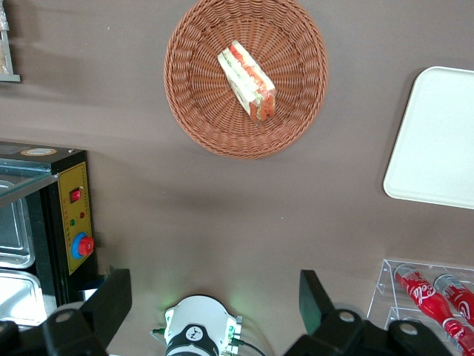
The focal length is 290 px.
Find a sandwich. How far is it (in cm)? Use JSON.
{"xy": [247, 82], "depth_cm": 46.1}
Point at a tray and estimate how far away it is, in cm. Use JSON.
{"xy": [437, 142], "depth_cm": 57.4}
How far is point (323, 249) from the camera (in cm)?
67.4
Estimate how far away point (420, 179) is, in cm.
60.1
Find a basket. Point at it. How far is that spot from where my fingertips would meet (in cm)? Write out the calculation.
Where the fingertips would meet: pixel (217, 274), depth ≈ 16.3 cm
Basket: pixel (201, 112), depth ≈ 57.4 cm
Ahead = object depth - fingertip depth = 57.4 - 16.3 = 41.1 cm
Right of the fingertips ≈ -6.4 cm
Down from the fingertips ≈ -19.1 cm
Straight-line distance = √(ahead² + right² + down²) = √(41.1² + (-6.4)² + (-19.1)²) = 45.8 cm
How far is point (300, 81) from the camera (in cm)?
54.6
